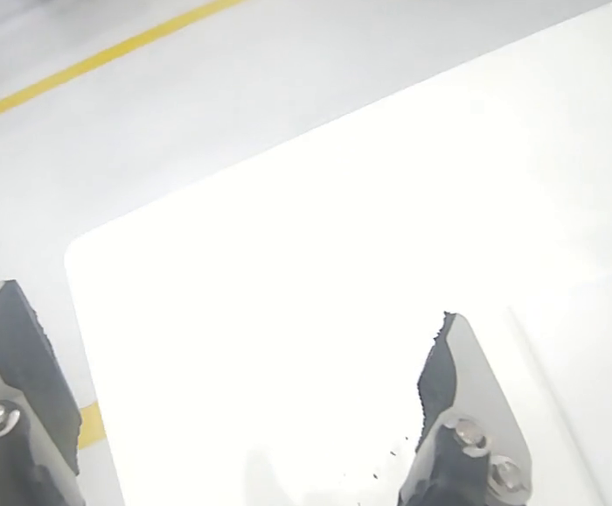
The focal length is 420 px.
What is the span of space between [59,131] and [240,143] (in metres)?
0.75

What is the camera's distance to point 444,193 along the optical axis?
45.7cm

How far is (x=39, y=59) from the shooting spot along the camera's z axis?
5.835 feet

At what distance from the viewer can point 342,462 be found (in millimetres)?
335

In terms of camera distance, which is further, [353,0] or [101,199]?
[353,0]

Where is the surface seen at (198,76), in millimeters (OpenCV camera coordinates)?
(-406, -664, 1594)

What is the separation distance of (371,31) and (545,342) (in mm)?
1510

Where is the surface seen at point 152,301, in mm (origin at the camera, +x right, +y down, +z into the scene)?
(-158, 49, 415)

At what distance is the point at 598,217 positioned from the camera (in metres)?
0.43

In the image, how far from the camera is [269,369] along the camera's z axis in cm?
37.6

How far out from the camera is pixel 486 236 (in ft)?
1.41

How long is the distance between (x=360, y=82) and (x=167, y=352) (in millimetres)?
1323

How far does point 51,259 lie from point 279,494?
1231mm

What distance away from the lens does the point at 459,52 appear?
1516 mm

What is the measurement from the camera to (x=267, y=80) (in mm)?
1538

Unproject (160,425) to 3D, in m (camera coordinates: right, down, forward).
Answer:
(-0.132, 0.157, 0.356)

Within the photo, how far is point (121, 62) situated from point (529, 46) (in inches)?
63.80

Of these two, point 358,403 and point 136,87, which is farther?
point 136,87

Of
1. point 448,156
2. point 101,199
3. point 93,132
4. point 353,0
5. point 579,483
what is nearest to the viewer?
point 579,483

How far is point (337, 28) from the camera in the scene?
1.64m

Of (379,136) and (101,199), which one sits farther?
(101,199)

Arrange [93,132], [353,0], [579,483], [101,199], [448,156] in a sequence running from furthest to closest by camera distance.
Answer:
1. [353,0]
2. [93,132]
3. [101,199]
4. [448,156]
5. [579,483]

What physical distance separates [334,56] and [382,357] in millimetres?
1425
